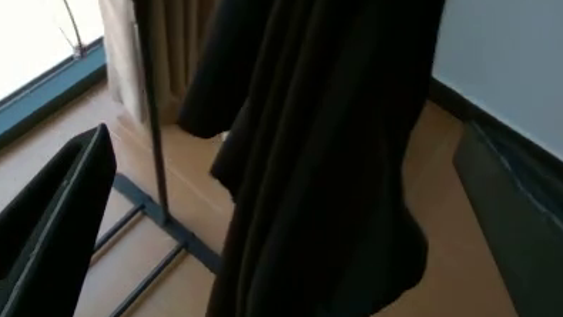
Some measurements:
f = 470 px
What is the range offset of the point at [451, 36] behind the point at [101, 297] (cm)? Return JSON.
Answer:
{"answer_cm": 36}
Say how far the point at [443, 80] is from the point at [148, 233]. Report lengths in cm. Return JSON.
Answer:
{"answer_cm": 109}
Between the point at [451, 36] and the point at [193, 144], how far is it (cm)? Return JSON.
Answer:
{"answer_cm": 88}
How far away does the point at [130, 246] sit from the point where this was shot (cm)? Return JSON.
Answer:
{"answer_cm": 123}
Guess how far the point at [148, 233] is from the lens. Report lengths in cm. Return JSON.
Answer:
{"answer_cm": 125}
